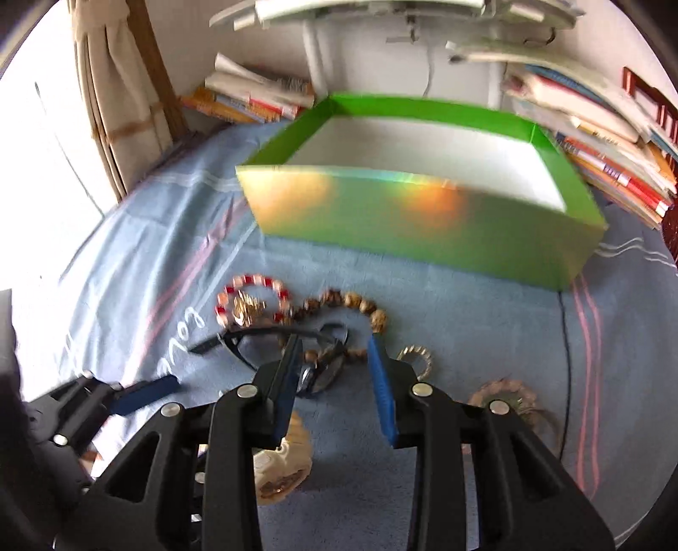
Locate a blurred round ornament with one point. (508, 394)
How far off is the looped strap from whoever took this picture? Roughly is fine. ~15 cm
